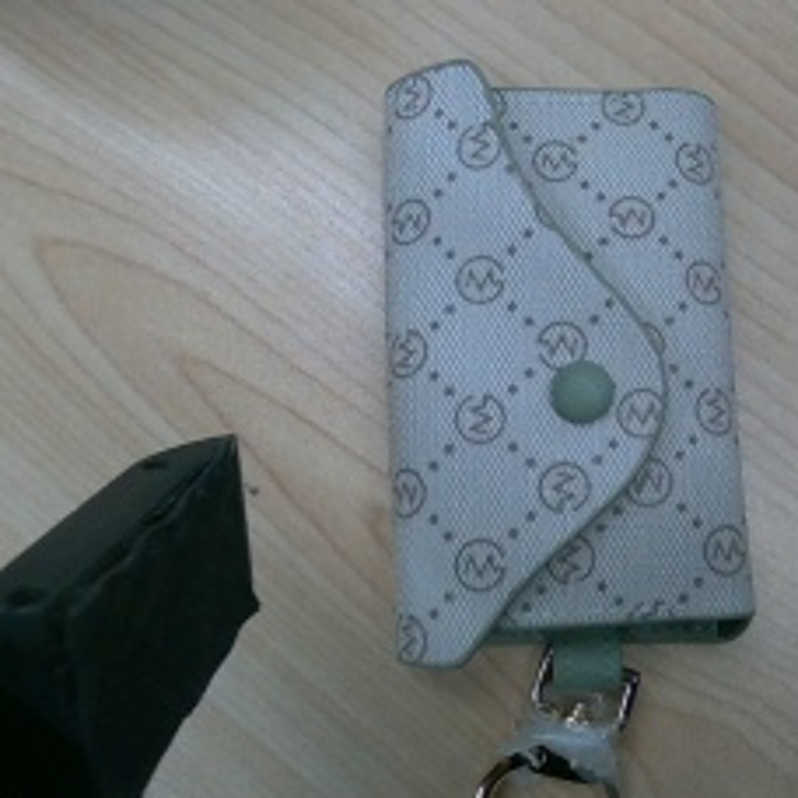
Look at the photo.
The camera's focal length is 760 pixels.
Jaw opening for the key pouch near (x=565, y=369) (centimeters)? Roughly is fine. 6
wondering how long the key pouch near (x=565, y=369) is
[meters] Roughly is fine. 0.10
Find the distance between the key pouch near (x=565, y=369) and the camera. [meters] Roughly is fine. 0.13
